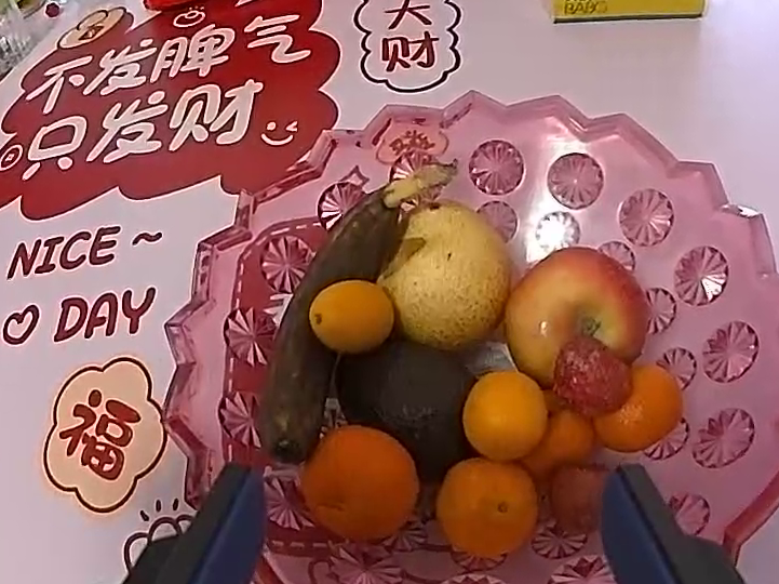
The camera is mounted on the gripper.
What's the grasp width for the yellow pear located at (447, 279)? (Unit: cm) roughly 5.4 cm
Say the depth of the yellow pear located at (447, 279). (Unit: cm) roughly 28.2 cm
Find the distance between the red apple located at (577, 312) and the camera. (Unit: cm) roughly 27.4 cm
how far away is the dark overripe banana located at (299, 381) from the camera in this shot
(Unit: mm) roughly 262 mm
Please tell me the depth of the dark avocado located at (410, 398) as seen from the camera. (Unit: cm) roughly 26.6 cm
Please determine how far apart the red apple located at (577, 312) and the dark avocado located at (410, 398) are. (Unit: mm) roughly 79 mm
